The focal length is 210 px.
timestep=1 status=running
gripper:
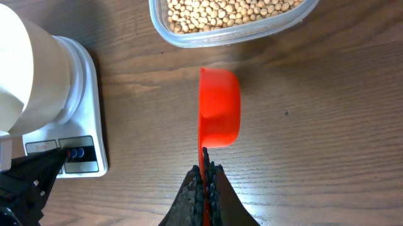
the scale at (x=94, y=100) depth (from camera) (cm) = 30
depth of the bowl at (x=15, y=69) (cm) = 30
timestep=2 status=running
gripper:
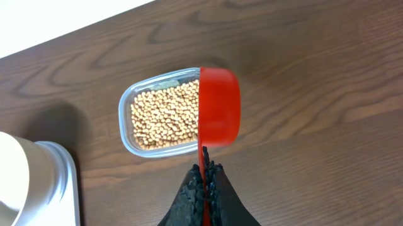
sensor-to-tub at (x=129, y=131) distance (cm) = 31
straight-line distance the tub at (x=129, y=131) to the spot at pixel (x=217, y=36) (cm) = 24
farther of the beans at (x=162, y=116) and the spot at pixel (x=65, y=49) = spot at pixel (x=65, y=49)
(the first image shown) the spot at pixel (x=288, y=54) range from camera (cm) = 23
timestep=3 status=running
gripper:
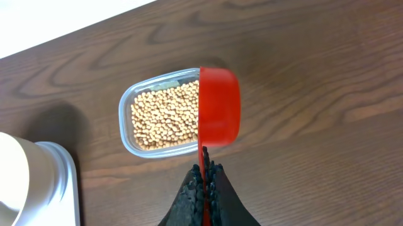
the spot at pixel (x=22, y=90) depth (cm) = 45
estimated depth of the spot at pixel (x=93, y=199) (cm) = 36
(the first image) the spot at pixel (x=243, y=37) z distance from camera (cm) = 19
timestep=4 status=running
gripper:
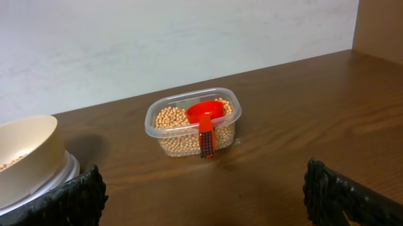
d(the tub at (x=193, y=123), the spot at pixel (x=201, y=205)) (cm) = 12
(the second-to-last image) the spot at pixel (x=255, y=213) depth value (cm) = 31
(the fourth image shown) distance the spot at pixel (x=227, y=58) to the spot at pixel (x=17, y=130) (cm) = 51
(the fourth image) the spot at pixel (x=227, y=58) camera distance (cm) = 60
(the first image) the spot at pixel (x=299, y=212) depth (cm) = 23
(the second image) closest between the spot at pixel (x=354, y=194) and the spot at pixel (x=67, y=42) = spot at pixel (x=354, y=194)
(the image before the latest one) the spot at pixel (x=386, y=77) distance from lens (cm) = 32
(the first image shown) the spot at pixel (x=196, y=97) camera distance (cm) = 27
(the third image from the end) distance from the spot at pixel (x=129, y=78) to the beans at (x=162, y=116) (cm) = 14
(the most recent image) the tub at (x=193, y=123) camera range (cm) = 33
